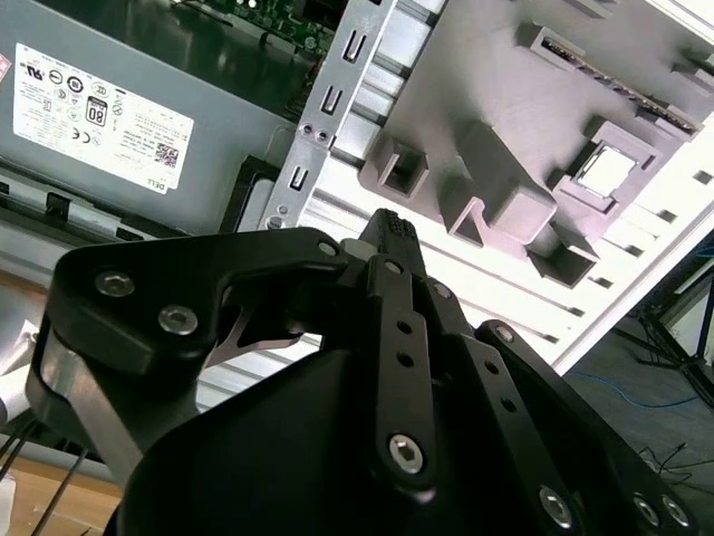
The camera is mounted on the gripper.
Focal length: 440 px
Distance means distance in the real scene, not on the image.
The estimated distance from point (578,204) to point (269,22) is 11 inches.
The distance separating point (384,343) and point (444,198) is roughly 12 inches.
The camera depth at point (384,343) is 3 inches.
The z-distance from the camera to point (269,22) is 12 inches.
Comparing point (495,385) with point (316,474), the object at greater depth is point (495,385).
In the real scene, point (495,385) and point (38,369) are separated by 3 inches, point to point.
